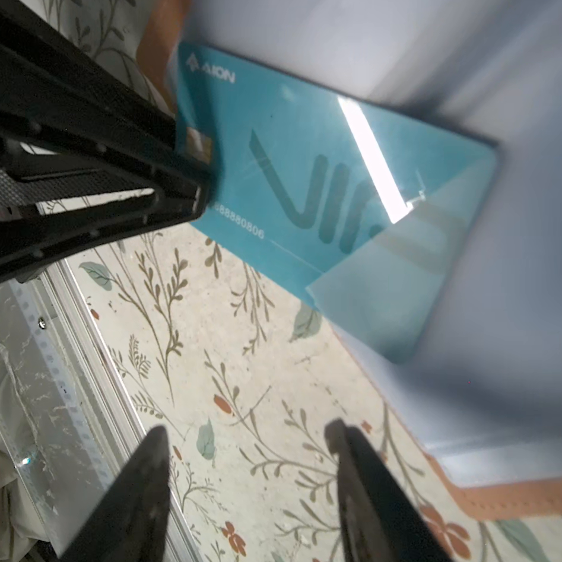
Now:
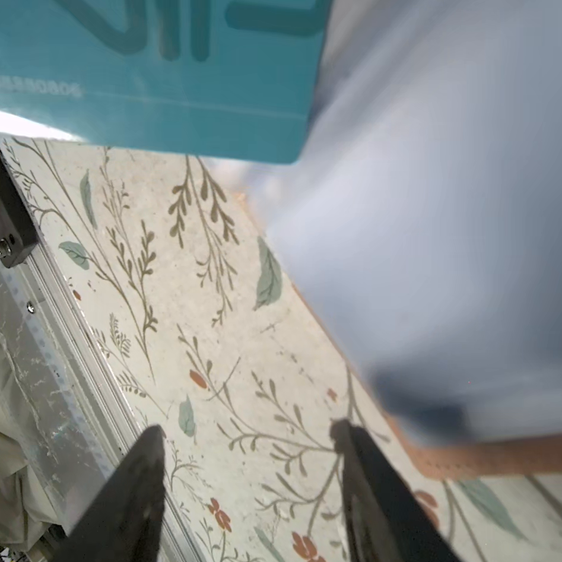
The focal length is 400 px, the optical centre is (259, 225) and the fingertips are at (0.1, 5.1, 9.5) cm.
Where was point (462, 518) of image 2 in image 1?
[495, 552]
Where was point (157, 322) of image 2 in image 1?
[182, 346]
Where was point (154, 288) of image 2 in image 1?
[182, 313]
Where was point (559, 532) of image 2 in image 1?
out of view
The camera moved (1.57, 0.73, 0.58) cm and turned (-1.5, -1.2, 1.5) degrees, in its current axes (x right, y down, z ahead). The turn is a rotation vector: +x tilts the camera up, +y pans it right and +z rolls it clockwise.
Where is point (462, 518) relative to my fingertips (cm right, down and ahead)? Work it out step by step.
In image 1: (495, 552)
Lens distortion: small
With the camera's turn undone = (495, 552) rotated by (1.5, 1.2, -1.5) degrees = (510, 533)
Parallax in x = 510 − 462 = 48 px
Pixels from centre = 510 − 259 = 251 px
Depth = (focal length × move right − pixels from centre × move ahead) ÷ parallax = (400 × 1.57 − 251 × 0.58) ÷ 48 = (628 − 145.58) ÷ 48 = 482.42 ÷ 48 = 10.1 cm
Right of the camera ≈ 5.2 cm
Down from the camera ≈ 7.0 cm
Offset = (right, down, depth) − fingertips = (5.2, 7.0, 10.1) − (0.1, 5.1, 9.5) = (5.1, 1.9, 0.6) cm
Between the fingers? no
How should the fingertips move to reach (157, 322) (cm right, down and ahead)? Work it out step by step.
In image 1: (182, 346)
Lens distortion: small
With the camera's turn undone = (182, 346) rotated by (1.5, 1.2, -1.5) degrees = (194, 336)
Parallax in x = 194 − 157 = 37 px
Pixels from centre = 194 − 259 = -65 px
Depth = (focal length × move right − pixels from centre × move ahead) ÷ parallax = (400 × 1.57 − (-65) × 0.58) ÷ 37 = (628 − (-37.7)) ÷ 37 = 665.7 ÷ 37 = 18.0 cm
Right of the camera ≈ -4.6 cm
Down from the camera ≈ 4.1 cm
Offset = (right, down, depth) − fingertips = (-4.6, 4.1, 18.0) − (0.1, 5.1, 9.5) = (-4.7, -1.0, 8.5) cm
Between the fingers? no
